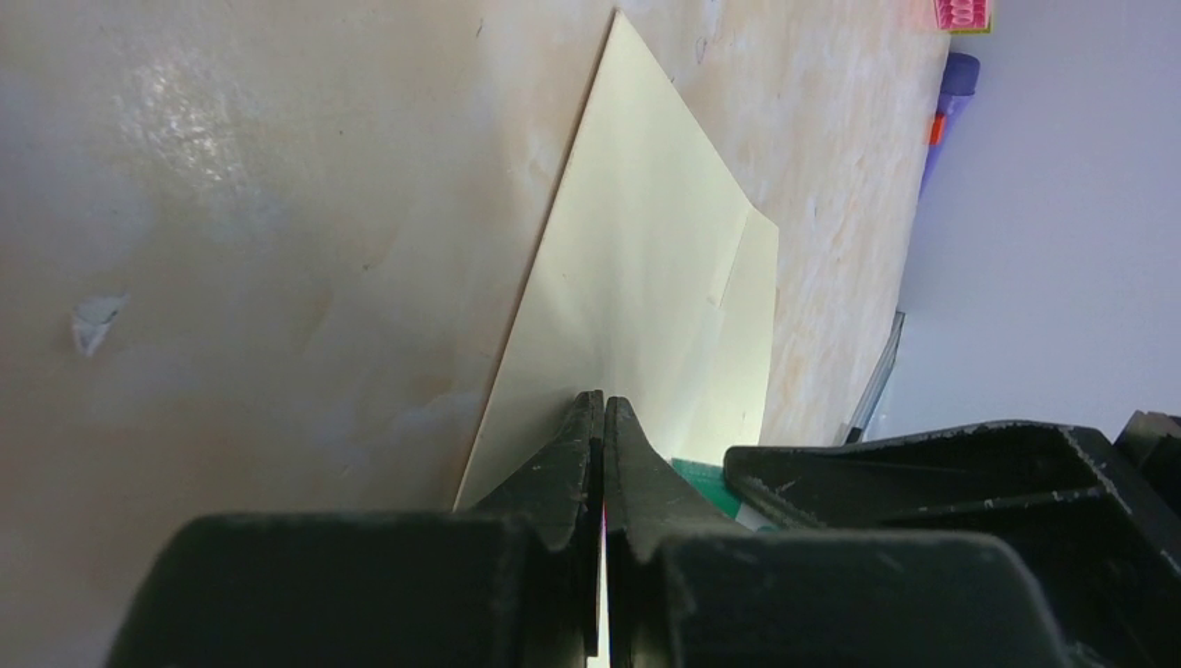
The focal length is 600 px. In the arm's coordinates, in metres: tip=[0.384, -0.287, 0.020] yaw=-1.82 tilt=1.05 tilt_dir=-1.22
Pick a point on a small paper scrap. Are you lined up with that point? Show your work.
Small paper scrap: pixel (96, 312)
Spot straight below the gripper: (581, 406)
Error right in the picture ≈ -0.090 m
Error up in the picture ≈ 0.050 m
Picture right, in the arm's axes = (cos(yaw), sin(yaw)) = (cos(-1.82), sin(-1.82)) = (-0.247, -0.969)
Picture up, in the arm's axes = (-sin(yaw), cos(yaw)) = (0.969, -0.247)
Move = error right × picture right + error up × picture up = -0.090 × (-0.247, -0.969) + 0.050 × (0.969, -0.247) = (0.071, 0.075) m
Goal = tip + move = (0.384, -0.287) + (0.071, 0.075) = (0.455, -0.212) m
Distance to move = √(0.071² + 0.075²) = 0.103 m
Lined up (within 0.02 m)? 0.103 ≥ 0.02, so no
